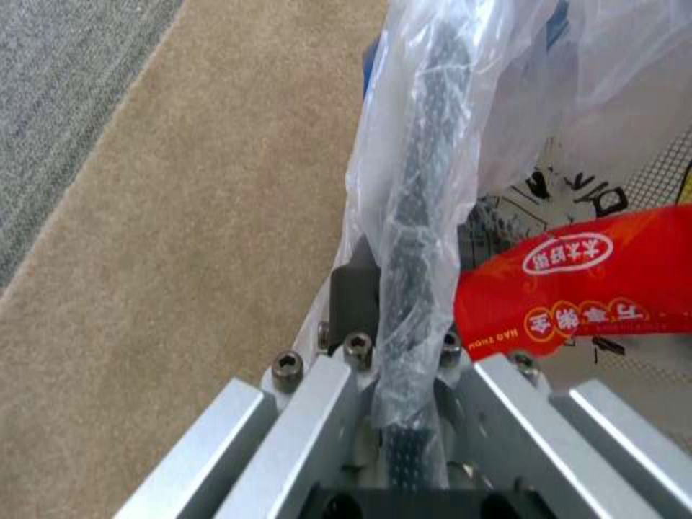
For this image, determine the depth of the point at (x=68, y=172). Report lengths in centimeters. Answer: 39.2 cm
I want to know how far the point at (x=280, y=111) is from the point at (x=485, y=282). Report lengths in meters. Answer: 0.327 m
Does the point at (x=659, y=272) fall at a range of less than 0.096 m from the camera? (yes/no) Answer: no
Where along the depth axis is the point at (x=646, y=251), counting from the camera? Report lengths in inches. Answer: 7.6 in
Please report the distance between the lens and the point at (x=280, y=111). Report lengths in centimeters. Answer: 46.6 cm
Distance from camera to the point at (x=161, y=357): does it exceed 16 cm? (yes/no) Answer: yes
